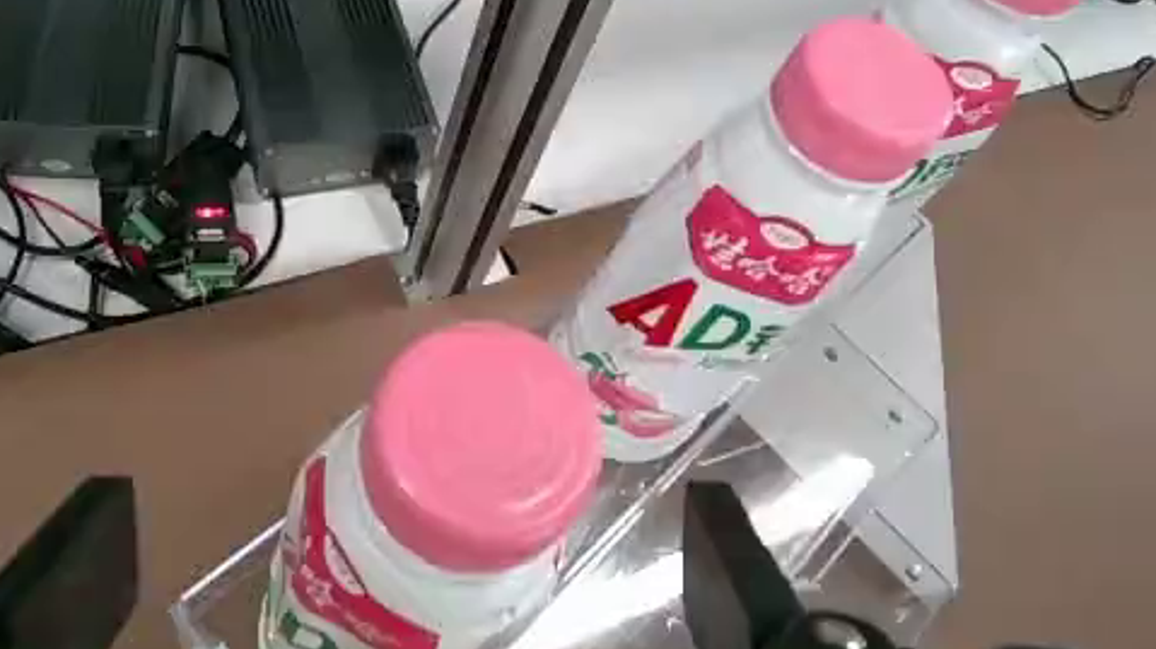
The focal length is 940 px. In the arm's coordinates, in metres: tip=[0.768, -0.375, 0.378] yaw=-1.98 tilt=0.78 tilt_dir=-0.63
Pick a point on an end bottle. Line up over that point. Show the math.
End bottle: at (440, 539)
Going straight down, the gripper lands at: (415, 495)
Gap right in the image ≈ 0.004 m
Gap up in the image ≈ -0.008 m
Image right, in the arm's axes = (cos(yaw), sin(yaw)) = (cos(-1.98), sin(-1.98)) = (-0.398, -0.917)
Image up, in the arm's axes = (-sin(yaw), cos(yaw)) = (0.917, -0.398)
Move = gap right × image right + gap up × image up = 0.004 × (-0.398, -0.917) + (-0.008) × (0.917, -0.398) = (-0.009, 0.000) m
Target = tip + move = (0.768, -0.375) + (-0.009, 0.000) = (0.759, -0.375) m
Length of the move = √((-0.009)² + 0.000²) = 0.009 m
Lined up before the move (within 0.02 m)? 0.009 < 0.02, so yes
